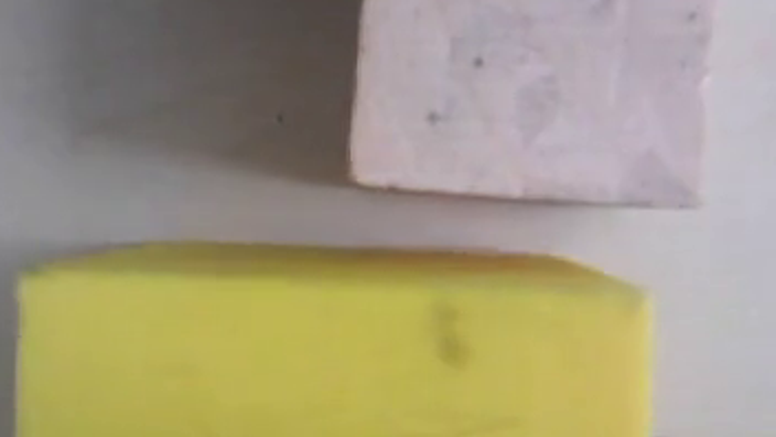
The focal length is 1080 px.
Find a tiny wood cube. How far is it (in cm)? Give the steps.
Pixel: (539, 7)
Opposite edges: (364, 2), (709, 29)
Apparent size = √((709 - 364)² + (29 - 2)²) = 346 px
Real size ≈ 3.8 cm
Depth = focal length · real size / apparent size = 1080 · 3.8 / 346 = 11.9 cm
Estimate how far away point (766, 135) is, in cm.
15.8
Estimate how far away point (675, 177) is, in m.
0.120
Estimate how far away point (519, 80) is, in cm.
12.1
